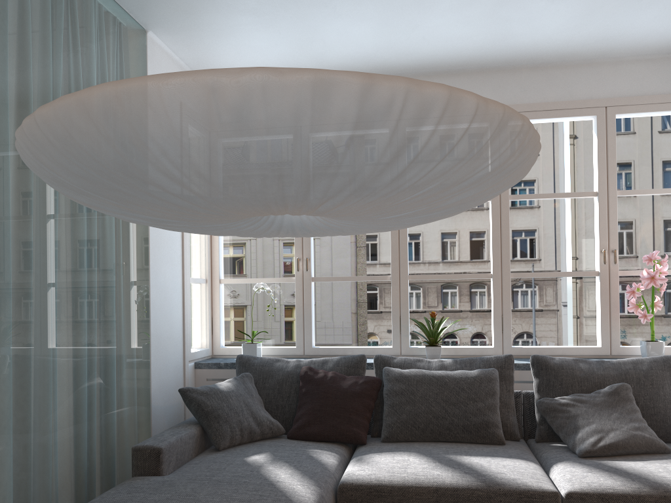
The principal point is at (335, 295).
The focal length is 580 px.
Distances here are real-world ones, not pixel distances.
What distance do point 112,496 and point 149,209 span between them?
1.39 metres

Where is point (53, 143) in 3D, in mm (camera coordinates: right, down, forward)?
(-616, -331, 1266)

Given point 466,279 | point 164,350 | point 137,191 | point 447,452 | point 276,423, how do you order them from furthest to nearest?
point 466,279 > point 164,350 > point 276,423 > point 447,452 > point 137,191

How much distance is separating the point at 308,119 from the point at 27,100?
177 centimetres

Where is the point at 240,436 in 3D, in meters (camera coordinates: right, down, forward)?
(-0.51, 0.76, 3.12)

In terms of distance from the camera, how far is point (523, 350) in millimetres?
3907

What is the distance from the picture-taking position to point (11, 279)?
2.23m

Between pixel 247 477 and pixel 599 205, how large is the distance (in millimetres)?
2860

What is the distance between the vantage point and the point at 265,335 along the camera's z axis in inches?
2475

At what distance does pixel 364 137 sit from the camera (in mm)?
1160

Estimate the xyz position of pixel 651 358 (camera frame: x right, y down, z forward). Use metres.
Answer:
(1.78, 0.36, 3.26)

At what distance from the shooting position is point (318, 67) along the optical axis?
12.8 feet

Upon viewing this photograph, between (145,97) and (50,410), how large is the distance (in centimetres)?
181

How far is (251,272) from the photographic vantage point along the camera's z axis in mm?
63605

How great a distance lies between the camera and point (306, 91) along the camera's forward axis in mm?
1064

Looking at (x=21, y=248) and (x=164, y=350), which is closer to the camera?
(x=21, y=248)

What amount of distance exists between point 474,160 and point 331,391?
2.18m

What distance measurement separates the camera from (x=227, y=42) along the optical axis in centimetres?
350

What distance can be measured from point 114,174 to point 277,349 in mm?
2952

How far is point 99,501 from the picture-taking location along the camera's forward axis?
230 cm

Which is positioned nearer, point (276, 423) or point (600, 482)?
point (600, 482)

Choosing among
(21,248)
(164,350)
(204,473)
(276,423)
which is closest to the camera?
(21,248)
